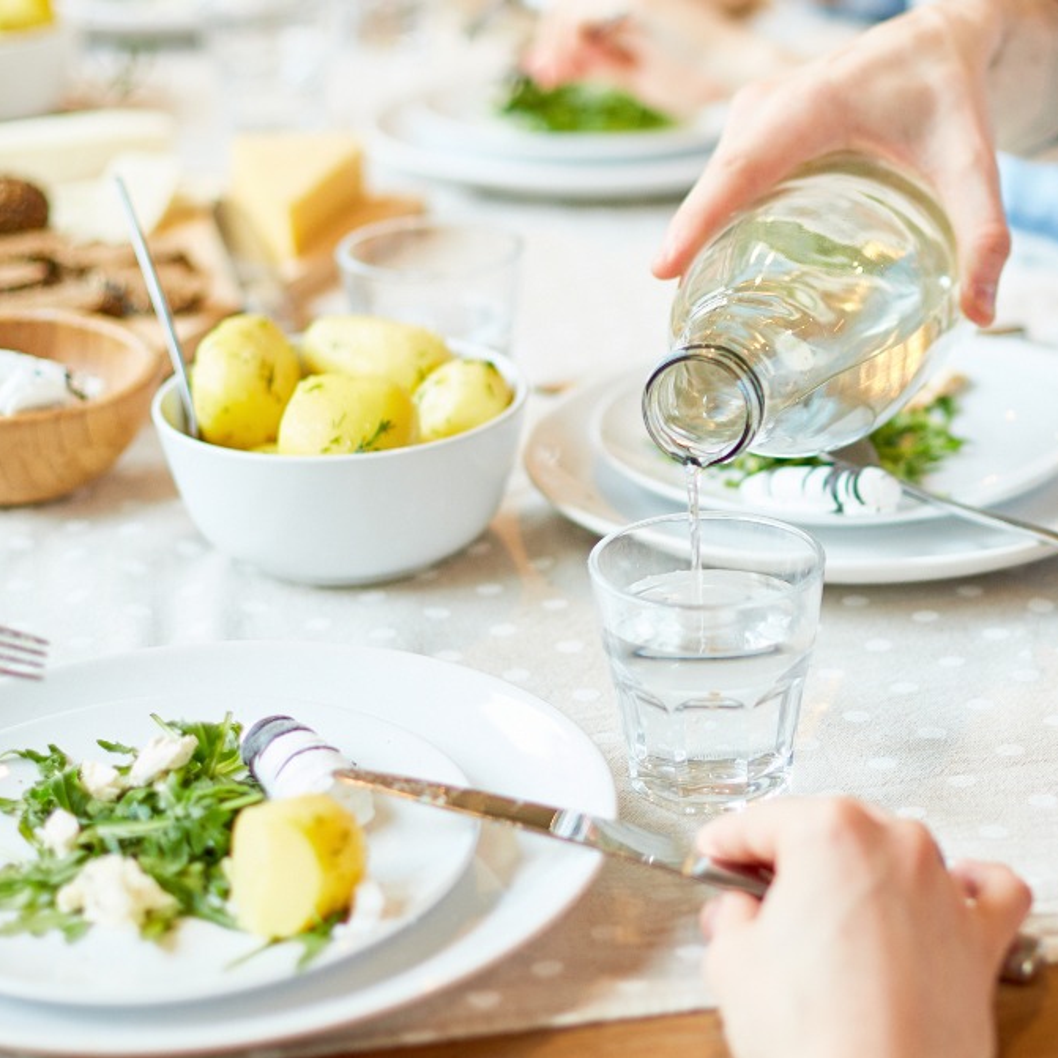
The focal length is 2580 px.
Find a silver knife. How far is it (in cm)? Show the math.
Location: (620, 844)
Opposite edges: (336, 770), (1039, 962)
Span in pixels = √((1039 - 336)² + (962 - 770)²) = 729 px
Actual span ≈ 23.1 cm
Depth = focal length · actual span / span in pixels = 2580 · 23.1 / 729 = 81.8 cm
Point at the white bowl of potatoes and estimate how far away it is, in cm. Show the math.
Location: (341, 448)
Opposite edges: (164, 443), (516, 448)
Span in pixels = √((516 - 164)² + (448 - 443)²) = 352 px
Actual span ≈ 13.7 cm
Depth = focal length · actual span / span in pixels = 2580 · 13.7 / 352 = 100.4 cm
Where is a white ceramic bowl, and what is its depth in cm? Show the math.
Location: (347, 495)
Opposite edges: (185, 506), (502, 483)
Span in pixels = √((502 - 185)² + (506 - 483)²) = 318 px
Actual span ≈ 12.3 cm
Depth = focal length · actual span / span in pixels = 2580 · 12.3 / 318 = 99.8 cm
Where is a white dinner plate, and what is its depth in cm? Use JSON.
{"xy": [912, 547], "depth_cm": 102.0}
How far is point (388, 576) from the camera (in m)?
1.02
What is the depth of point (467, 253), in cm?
125.3
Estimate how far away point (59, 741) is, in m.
0.87
